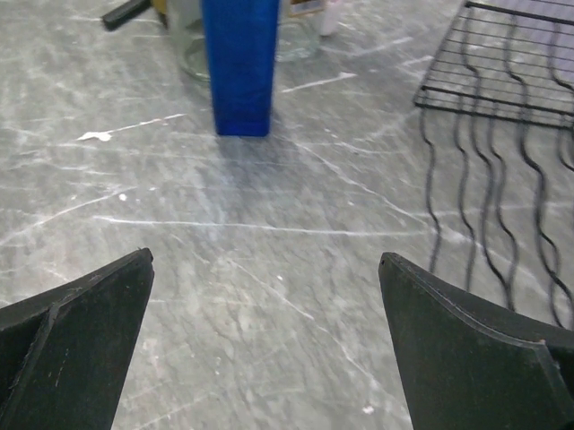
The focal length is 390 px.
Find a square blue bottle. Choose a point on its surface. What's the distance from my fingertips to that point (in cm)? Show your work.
Where the fingertips would meet: pixel (263, 262), depth ~ 14.9 cm
Square blue bottle: pixel (239, 20), depth ~ 30.3 cm
Ahead = object depth - fingertip depth = 30.3 - 14.9 = 15.4 cm
Right of the fingertips ~ -2.5 cm
Down from the fingertips ~ -16.9 cm
Distance = sqrt(ahead**2 + right**2 + down**2) = sqrt(15.4**2 + (-2.5)**2 + (-16.9)**2) = 23.0 cm
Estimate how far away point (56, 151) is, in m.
0.40
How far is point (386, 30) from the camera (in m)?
0.52
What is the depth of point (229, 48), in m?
0.33
